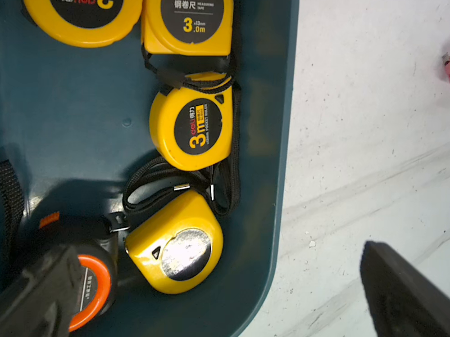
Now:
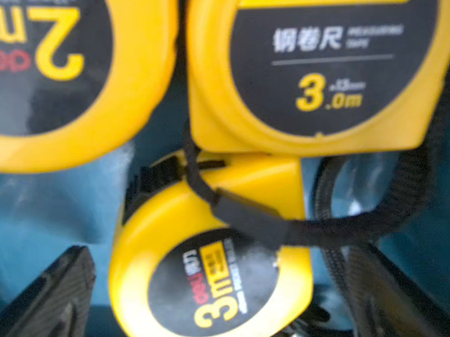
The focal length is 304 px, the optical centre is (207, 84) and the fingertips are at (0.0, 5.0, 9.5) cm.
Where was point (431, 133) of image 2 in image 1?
[232, 51]
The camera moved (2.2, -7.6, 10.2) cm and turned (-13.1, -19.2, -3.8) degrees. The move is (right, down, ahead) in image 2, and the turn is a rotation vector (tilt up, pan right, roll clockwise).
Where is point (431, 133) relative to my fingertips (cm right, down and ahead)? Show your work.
In image 1: (232, 51)
Lens distortion: small
Corrected for the turn = (232, 51) rotated by (13.1, 19.2, 3.8) degrees = (352, -24)
Shift in y = -24 − 133 = -157 px
Pixels from centre = -24 − 84 = -108 px
Depth = (focal length × move down − pixels from centre × move ahead) / shift = (304 × (-7.6) − (-108) × 10.2) / (-157) = (-2310.4 − (-1101.6)) / (-157) = -1208.8 / (-157) = 7.7 cm
Right of the camera = (x − centre x) × depth / focal length = (431 − 207) × 7.7 / 304 = 5.7 cm
Down from the camera = (y − centre y) × depth / focal length = (133 − 84) × 7.7 / 304 = 1.2 cm
From the fingertips = (right, down, depth) − fingertips = (5.7, 1.2, 7.7) − (0.0, 5.0, 9.5) = (5.7, -3.8, -1.8) cm
Between the fingers? no
